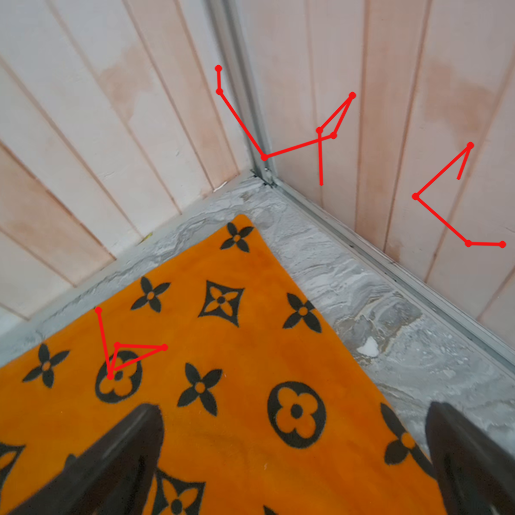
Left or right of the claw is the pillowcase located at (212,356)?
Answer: left
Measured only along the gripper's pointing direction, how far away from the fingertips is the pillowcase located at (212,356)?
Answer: 6.8 inches
